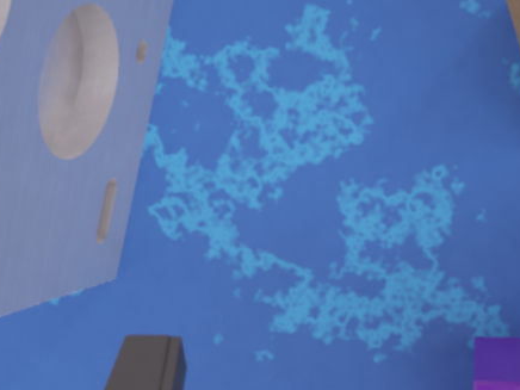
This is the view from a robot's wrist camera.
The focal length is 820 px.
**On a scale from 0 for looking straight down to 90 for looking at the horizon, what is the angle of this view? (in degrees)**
15 degrees

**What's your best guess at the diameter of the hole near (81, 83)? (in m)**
0.037 m

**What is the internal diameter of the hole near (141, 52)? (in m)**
0.007 m

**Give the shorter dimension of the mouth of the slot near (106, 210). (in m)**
0.007 m

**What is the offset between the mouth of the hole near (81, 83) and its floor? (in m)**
0.010 m

